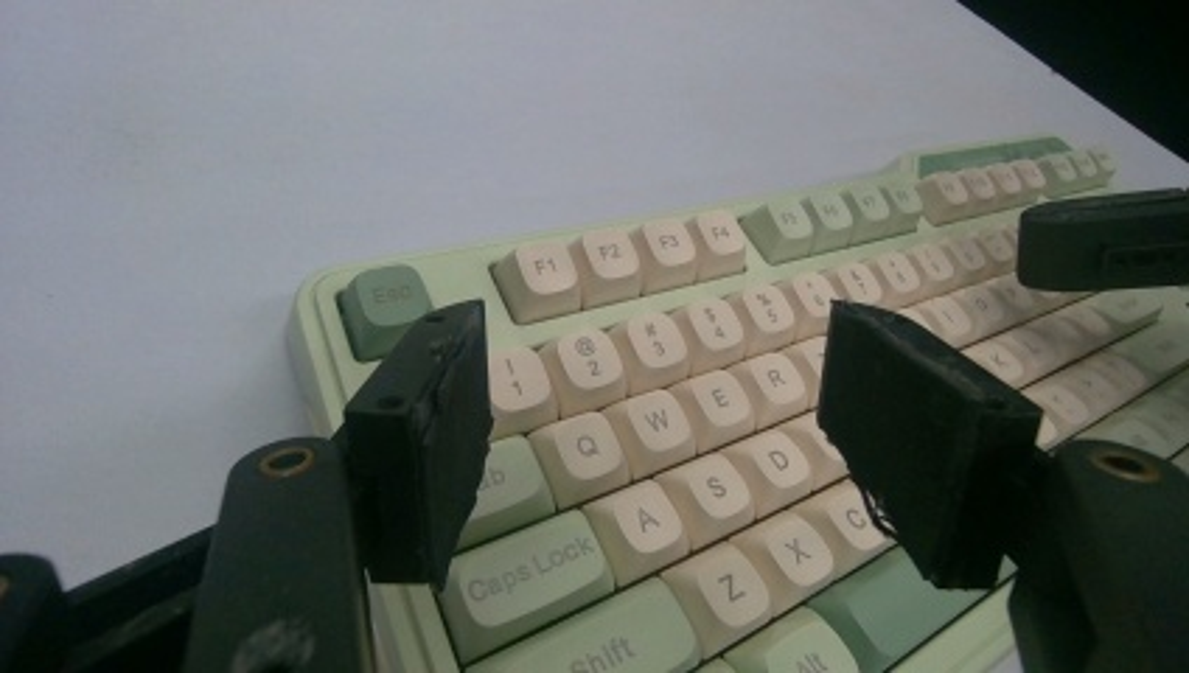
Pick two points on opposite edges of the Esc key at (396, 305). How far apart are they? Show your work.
True span ≈ 2.0 cm
Edge pixels: (343, 326), (427, 294)
Apparent span = √((427 − 343)² + (326 − 294)²) = 90 px
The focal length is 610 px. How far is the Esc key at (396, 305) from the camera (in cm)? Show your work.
Depth = focal length × true span / apparent span = 610 × 2.0 / 90 = 13.6 cm
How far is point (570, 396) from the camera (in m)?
0.136
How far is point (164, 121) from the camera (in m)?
0.201
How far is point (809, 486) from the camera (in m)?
0.143
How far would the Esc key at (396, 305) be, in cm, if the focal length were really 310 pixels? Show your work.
Depth = focal length × true span / apparent span = 310 × 2.0 / 90 = 6.9 cm
